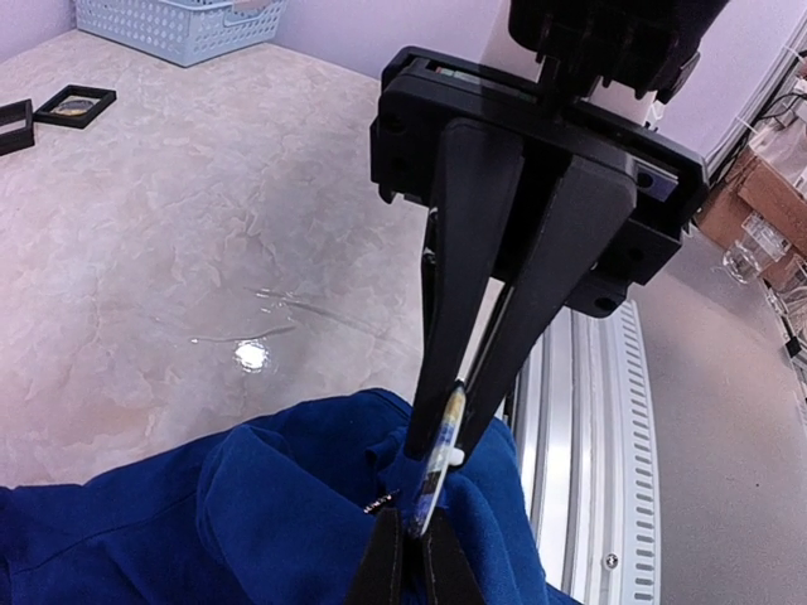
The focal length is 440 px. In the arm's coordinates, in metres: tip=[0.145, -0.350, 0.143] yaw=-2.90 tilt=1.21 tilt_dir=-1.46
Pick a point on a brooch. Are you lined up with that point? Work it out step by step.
Brooch: pixel (439, 473)
Going straight down, the gripper lands at: (403, 527)
Error right in the image ≈ 0.002 m
Error up in the image ≈ 0.007 m
Image right, in the arm's axes = (cos(yaw), sin(yaw)) = (cos(-2.90), sin(-2.90)) = (-0.971, -0.239)
Image up, in the arm's axes = (-sin(yaw), cos(yaw)) = (0.239, -0.971)
Move = error right * image right + error up * image up = 0.002 * (-0.971, -0.239) + 0.007 * (0.239, -0.971) = (0.000, -0.007) m
Goal = tip + move = (0.145, -0.350) + (0.000, -0.007) = (0.145, -0.357) m
Length of the move = sqrt(0.000^2 + (-0.007)^2) = 0.007 m
Lined up (within 0.02 m)? 0.007 < 0.02, so yes
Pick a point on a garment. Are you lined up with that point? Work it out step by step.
Garment: pixel (189, 530)
Going straight down, the gripper lands at: (403, 527)
Error right in the image ≈ -0.064 m
Error up in the image ≈ 0.014 m
Image right, in the arm's axes = (cos(yaw), sin(yaw)) = (cos(-2.90), sin(-2.90)) = (-0.971, -0.239)
Image up, in the arm's axes = (-sin(yaw), cos(yaw)) = (0.239, -0.971)
Move = error right * image right + error up * image up = -0.064 * (-0.971, -0.239) + 0.014 * (0.239, -0.971) = (0.065, 0.002) m
Goal = tip + move = (0.145, -0.350) + (0.065, 0.002) = (0.210, -0.348) m
Length of the move = sqrt(0.065^2 + 0.002^2) = 0.065 m
Lined up (within 0.02 m)? 0.065 >= 0.02, so no
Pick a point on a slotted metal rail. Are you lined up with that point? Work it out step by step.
Slotted metal rail: pixel (593, 416)
Going straight down, the gripper lands at: (403, 527)
Error right in the image ≈ 0.194 m
Error up in the image ≈ 0.119 m
Image right, in the arm's axes = (cos(yaw), sin(yaw)) = (cos(-2.90), sin(-2.90)) = (-0.971, -0.239)
Image up, in the arm's axes = (-sin(yaw), cos(yaw)) = (0.239, -0.971)
Move = error right * image right + error up * image up = 0.194 * (-0.971, -0.239) + 0.119 * (0.239, -0.971) = (-0.160, -0.162) m
Goal = tip + move = (0.145, -0.350) + (-0.160, -0.162) = (-0.015, -0.512) m
Length of the move = sqrt((-0.160)^2 + (-0.162)^2) = 0.228 m
Lined up (within 0.02 m)? 0.228 >= 0.02, so no
